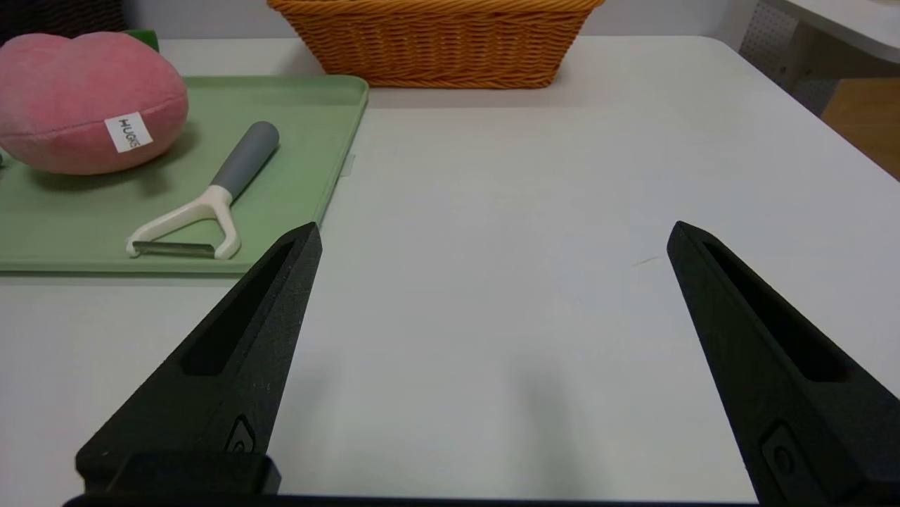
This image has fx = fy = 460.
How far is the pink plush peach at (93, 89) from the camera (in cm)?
31.3
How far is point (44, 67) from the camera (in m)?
0.288
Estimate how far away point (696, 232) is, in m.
0.109
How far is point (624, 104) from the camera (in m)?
0.421
